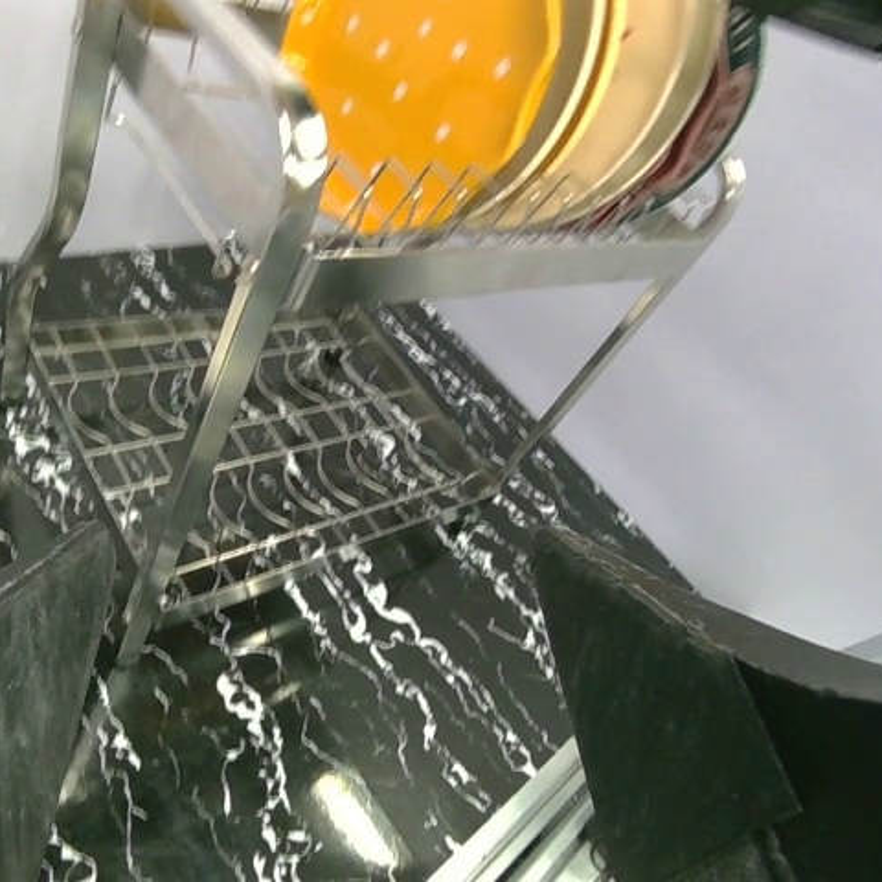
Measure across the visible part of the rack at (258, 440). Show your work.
Actual size ≈ 46.6 cm
Edges: (13, 275), (533, 447)
Size in pixels = √((533 − 13)² + (447 − 275)²) = 548 px
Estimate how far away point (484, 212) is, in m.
0.385
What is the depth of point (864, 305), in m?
0.688
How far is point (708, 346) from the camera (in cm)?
79.9
